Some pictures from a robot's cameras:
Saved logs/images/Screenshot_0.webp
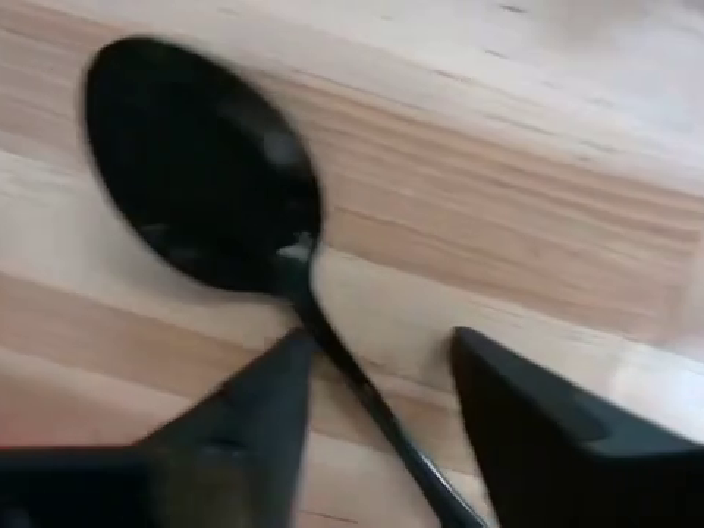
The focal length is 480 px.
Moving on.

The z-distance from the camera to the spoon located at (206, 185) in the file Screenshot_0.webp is 3.8 inches.
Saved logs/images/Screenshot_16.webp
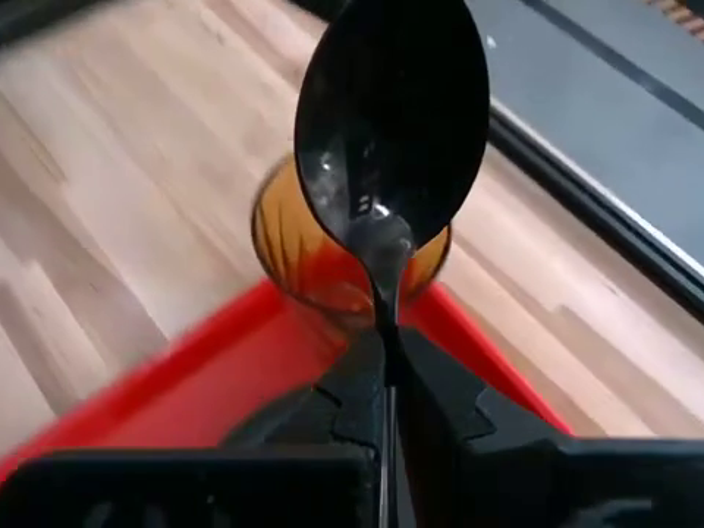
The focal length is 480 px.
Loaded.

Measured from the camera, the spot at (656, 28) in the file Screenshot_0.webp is 4.0 inches away.
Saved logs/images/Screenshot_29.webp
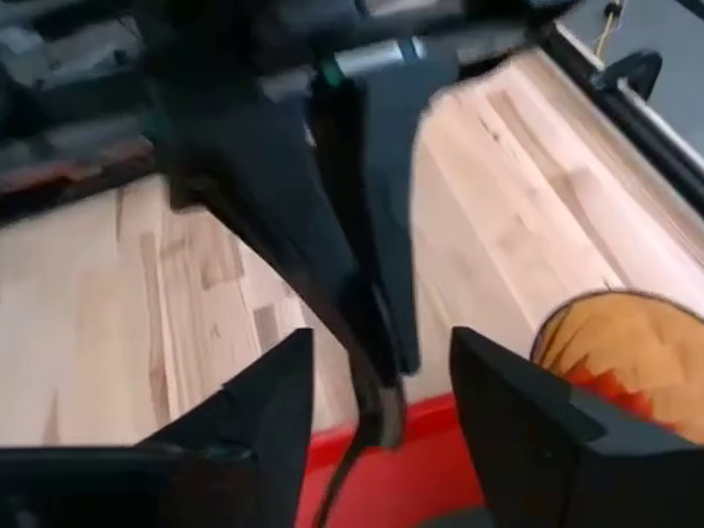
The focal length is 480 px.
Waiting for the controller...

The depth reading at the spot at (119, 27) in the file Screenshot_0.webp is 3.7 inches.
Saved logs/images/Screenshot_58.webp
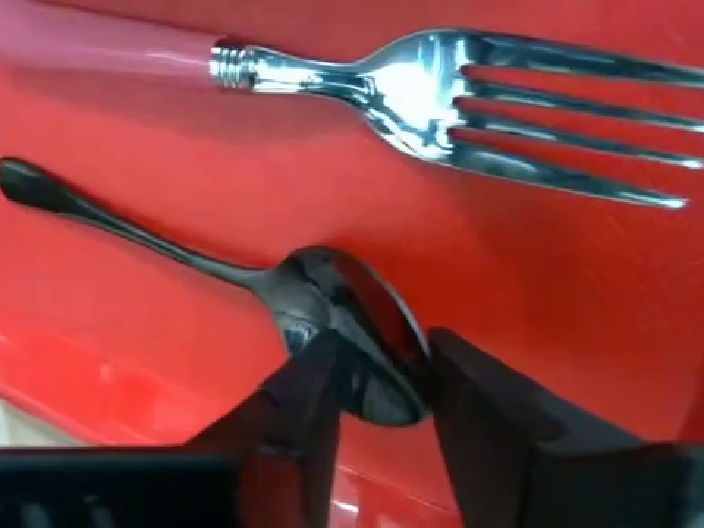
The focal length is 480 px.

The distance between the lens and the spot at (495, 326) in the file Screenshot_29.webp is 15.9 inches.
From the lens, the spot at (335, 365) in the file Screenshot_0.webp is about 4.3 inches away.
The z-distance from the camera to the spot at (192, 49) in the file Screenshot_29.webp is 3.9 inches.
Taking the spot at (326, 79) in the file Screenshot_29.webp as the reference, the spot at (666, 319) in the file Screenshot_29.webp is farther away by 4.3 inches.
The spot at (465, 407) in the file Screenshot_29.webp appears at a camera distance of 3.8 inches.
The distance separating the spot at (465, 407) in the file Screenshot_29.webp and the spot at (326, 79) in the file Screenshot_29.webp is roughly 3.3 inches.
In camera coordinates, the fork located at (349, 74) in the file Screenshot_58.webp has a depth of 4.3 inches.
